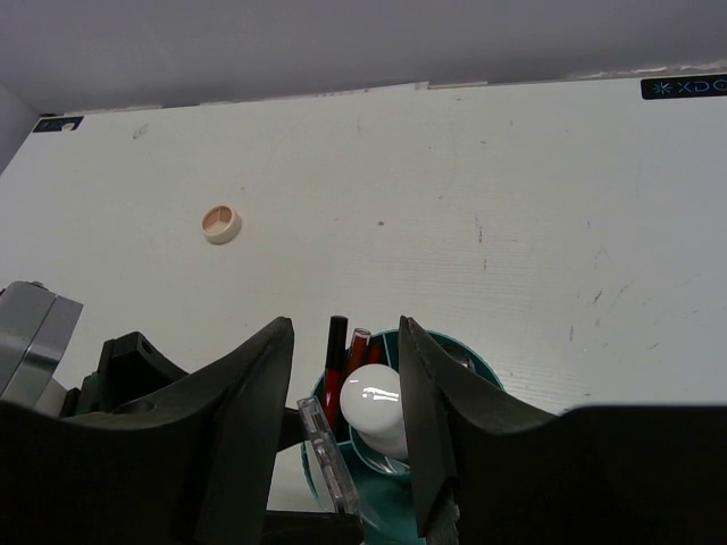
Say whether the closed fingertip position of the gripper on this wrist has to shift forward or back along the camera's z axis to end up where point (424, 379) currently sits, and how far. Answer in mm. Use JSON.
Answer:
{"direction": "back", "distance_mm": 55}

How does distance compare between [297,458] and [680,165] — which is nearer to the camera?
[297,458]

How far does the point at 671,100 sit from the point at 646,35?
0.090 metres

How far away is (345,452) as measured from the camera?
0.306 meters

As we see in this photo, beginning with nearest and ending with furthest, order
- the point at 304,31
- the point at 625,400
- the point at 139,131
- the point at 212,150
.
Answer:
the point at 625,400 → the point at 304,31 → the point at 212,150 → the point at 139,131

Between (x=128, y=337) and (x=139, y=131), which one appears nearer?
(x=128, y=337)

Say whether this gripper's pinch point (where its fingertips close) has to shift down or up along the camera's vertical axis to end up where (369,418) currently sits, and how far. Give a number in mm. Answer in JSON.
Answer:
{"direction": "down", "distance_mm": 52}

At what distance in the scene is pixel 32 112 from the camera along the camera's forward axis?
0.847 m

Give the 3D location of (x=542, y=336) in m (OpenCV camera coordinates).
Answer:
(0.162, 0.052, 0.401)

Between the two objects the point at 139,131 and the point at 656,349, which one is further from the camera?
the point at 139,131

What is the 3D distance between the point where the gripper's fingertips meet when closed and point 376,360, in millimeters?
195

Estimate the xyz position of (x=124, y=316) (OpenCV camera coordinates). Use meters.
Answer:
(-0.293, 0.045, 0.541)

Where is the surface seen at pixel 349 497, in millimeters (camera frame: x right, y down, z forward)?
(-7, 100, 203)

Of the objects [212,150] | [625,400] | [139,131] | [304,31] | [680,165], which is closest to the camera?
[625,400]

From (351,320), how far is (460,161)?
22.9 centimetres

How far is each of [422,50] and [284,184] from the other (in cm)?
25.4

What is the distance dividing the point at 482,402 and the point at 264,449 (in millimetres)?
57

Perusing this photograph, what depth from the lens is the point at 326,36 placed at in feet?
1.953

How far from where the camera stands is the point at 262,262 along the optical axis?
52.5cm

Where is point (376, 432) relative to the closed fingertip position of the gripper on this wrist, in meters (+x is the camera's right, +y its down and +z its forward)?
(0.013, 0.059, 0.070)

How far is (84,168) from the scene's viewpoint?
712 mm

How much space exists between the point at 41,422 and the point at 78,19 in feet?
2.710

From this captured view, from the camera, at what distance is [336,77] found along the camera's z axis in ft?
2.126

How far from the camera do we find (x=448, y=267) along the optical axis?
0.459 meters

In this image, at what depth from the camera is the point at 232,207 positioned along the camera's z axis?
555 millimetres

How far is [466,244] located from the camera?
467 mm

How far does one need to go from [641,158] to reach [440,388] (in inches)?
19.21
